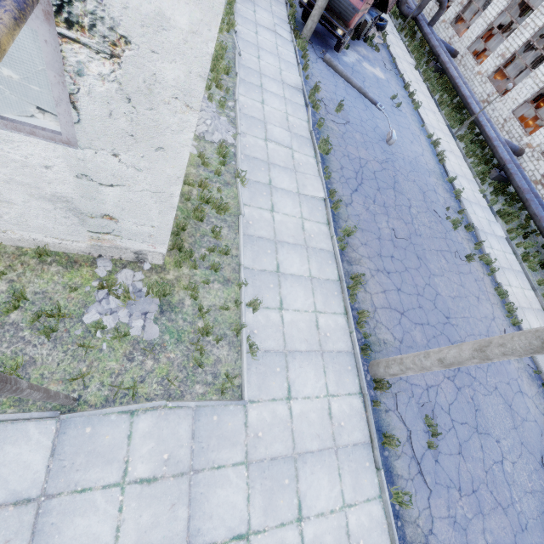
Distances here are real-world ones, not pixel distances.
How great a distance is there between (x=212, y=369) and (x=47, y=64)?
4.89 metres

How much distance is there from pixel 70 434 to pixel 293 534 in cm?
412

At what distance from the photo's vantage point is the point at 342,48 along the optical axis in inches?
607

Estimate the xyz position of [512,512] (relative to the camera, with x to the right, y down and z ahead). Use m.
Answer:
(6.23, 6.25, 7.06)

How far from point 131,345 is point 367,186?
32.4ft

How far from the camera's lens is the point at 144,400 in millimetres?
4703

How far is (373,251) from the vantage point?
9.23 m

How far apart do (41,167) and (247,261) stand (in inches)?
168

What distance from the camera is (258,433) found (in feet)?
17.3

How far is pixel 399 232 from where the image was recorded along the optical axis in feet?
33.9

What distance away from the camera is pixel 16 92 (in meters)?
6.01

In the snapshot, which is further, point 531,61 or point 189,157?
point 531,61

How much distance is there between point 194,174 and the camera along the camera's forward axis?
7.30 metres

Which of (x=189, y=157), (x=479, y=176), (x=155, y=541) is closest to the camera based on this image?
(x=155, y=541)

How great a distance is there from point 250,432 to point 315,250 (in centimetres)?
498

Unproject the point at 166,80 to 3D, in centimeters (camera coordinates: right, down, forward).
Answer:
(-102, -184, 261)

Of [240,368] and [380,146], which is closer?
[240,368]

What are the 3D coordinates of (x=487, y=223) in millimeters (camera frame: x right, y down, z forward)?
(11425, -2591, 14422)

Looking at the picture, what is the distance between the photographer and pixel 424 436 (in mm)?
6895

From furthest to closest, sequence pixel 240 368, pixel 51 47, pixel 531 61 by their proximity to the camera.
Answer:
pixel 531 61 > pixel 240 368 > pixel 51 47

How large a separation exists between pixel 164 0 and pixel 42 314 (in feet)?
15.9

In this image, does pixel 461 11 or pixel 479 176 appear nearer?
pixel 479 176

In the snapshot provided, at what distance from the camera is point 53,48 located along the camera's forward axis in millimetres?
2352
